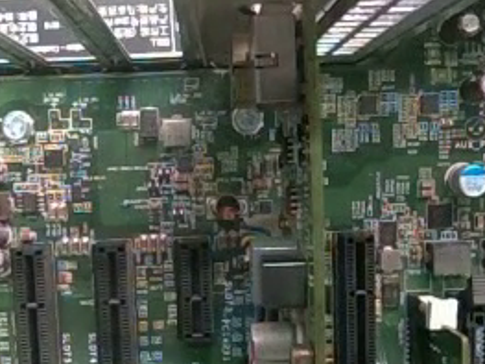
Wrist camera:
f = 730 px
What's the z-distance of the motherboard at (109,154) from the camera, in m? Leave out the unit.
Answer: 0.185
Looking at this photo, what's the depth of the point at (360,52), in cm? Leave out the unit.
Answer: 17.5
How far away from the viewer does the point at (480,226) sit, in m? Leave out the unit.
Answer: 0.190
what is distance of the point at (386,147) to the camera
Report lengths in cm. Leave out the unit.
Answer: 18.9
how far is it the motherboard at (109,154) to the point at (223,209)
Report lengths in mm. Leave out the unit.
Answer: 32
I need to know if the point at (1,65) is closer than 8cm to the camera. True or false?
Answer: False.
